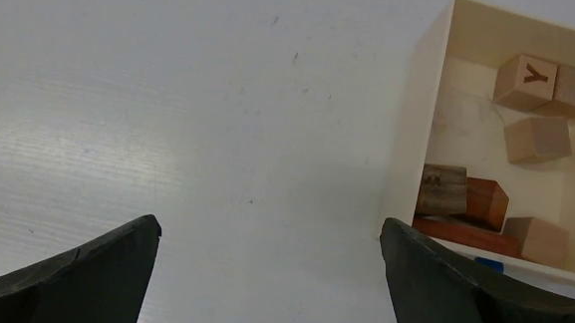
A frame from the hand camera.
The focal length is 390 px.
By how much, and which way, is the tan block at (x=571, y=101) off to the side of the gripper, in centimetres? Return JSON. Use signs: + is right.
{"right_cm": 22.2}

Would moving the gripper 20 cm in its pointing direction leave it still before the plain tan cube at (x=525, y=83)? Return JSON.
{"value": false}

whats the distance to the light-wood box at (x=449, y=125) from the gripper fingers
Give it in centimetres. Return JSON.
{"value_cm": 22.9}

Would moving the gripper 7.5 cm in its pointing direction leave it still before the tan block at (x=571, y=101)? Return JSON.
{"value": true}

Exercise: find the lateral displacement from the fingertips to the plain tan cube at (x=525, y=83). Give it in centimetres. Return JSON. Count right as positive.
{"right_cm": 18.7}

